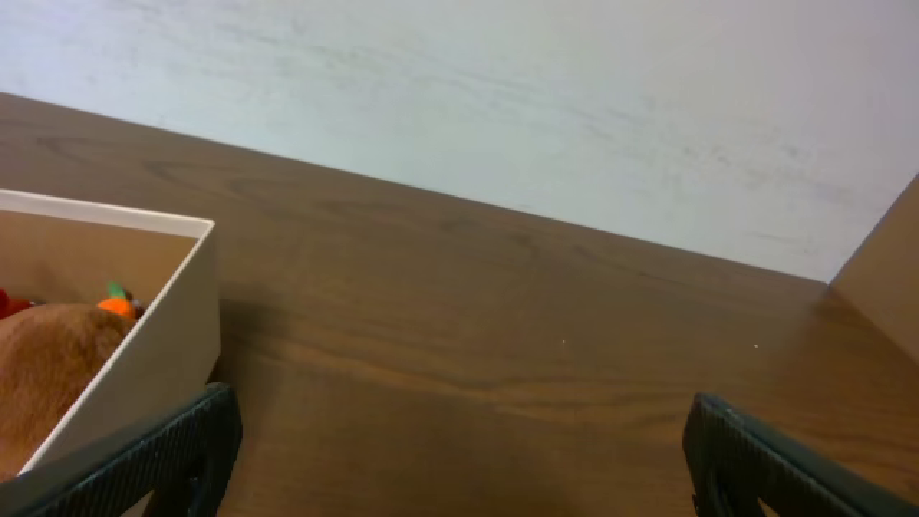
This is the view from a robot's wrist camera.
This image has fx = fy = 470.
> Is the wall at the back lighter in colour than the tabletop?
Yes, the wall is pale while the tabletop is brown.
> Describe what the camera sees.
A brown wood-grain surface fills most of the view, with a pale wall behind it. On the left is part of a white-edged open container holding a fuzzy brown item and some small red and orange things. Two dark gripper fingers reach in from the lower corners.
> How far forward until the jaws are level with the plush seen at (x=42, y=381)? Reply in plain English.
The axial distance from the jaws to the plush seen at (x=42, y=381) is 2.8 inches.
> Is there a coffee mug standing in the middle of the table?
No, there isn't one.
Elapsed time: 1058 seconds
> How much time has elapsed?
The elapsed time is 1058 seconds.
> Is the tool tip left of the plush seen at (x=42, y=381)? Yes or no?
No
